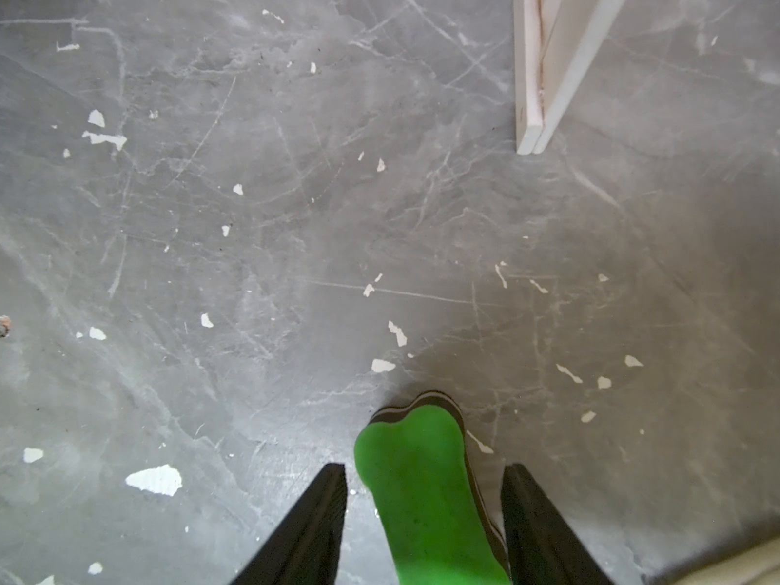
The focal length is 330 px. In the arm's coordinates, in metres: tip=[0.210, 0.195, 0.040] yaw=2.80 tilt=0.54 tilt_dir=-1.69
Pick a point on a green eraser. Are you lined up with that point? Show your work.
Green eraser: at (426, 505)
Where the gripper would land: (425, 458)
Error right in the image ≈ 0.001 m
Error up in the image ≈ -0.015 m
Image right, in the arm's axes = (cos(yaw), sin(yaw)) = (cos(2.80), sin(2.80)) = (-0.942, 0.335)
Image up, in the arm's axes = (-sin(yaw), cos(yaw)) = (-0.335, -0.942)
Move = error right * image right + error up * image up = 0.001 * (-0.942, 0.335) + (-0.015) * (-0.335, -0.942) = (0.004, 0.014) m
Target = tip + move = (0.210, 0.195) + (0.004, 0.014) = (0.214, 0.209) m
Distance to move = sqrt(0.004^2 + 0.014^2) = 0.015 m
Lined up (within 0.02 m)? 0.015 < 0.02, so yes
